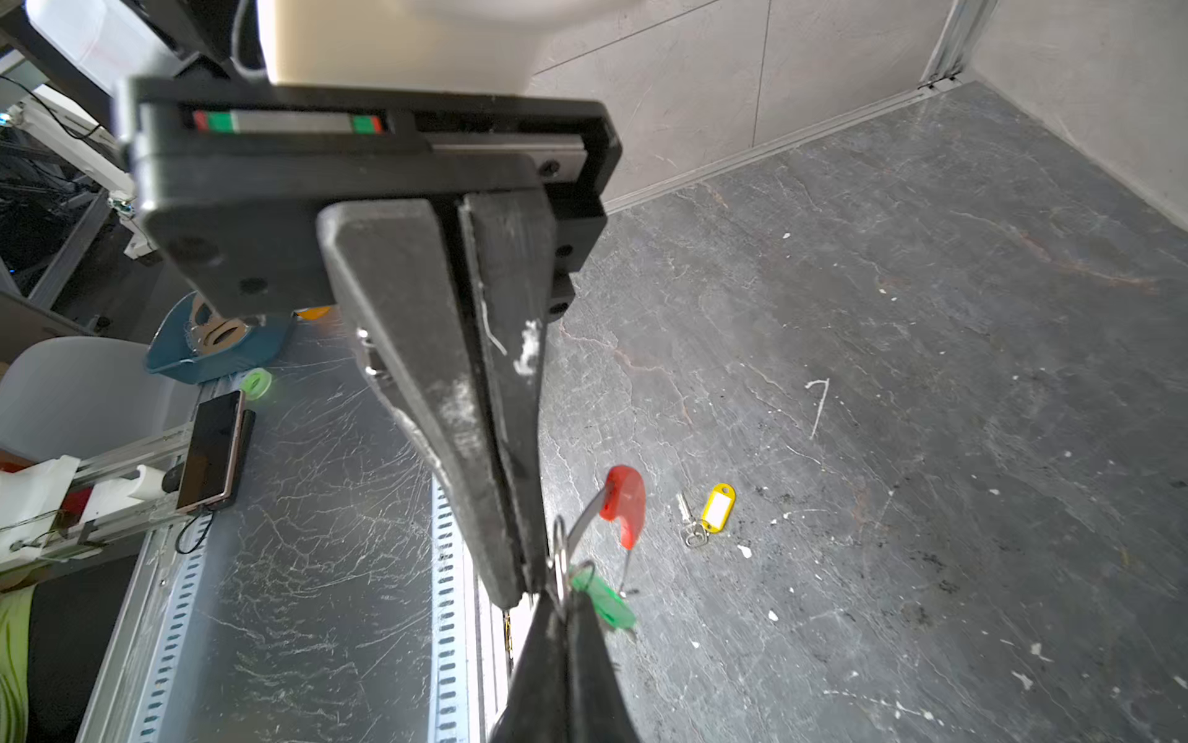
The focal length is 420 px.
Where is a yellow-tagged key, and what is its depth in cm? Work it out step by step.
Pixel: (719, 504)
Endpoints: (709, 531), (727, 485)
Span in the image = √((727 - 709)² + (531 - 485)²) = 49 px
True span ≈ 4.7 cm
Depth = focal length × true span / span in the image = 420 × 4.7 / 49 = 40.3 cm
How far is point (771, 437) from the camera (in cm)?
43.6
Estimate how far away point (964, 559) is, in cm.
35.0
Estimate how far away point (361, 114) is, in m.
0.083
